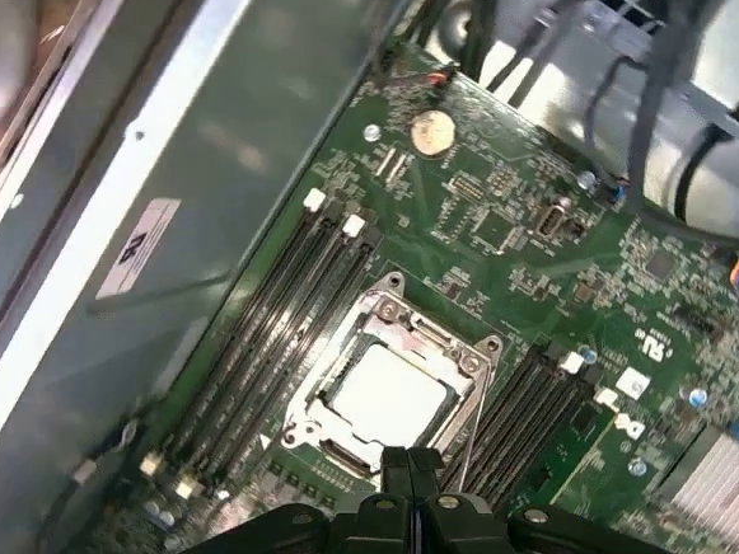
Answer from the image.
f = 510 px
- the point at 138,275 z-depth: 14.3 cm
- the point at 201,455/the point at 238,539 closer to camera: The point at 238,539
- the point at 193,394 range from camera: 25.3 cm
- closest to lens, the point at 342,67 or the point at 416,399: The point at 342,67
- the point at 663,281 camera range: 23.5 cm
